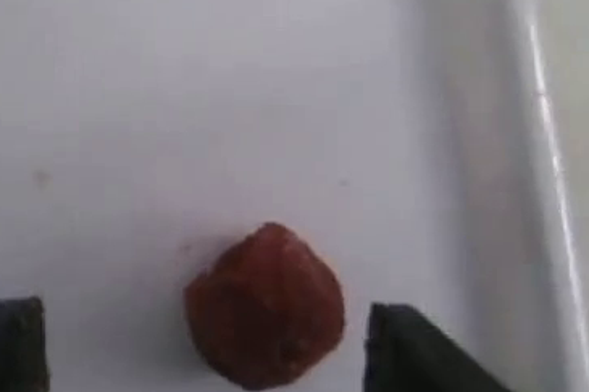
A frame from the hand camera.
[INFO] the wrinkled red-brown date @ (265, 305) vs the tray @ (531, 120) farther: the tray
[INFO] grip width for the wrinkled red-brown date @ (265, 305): 3 centimeters
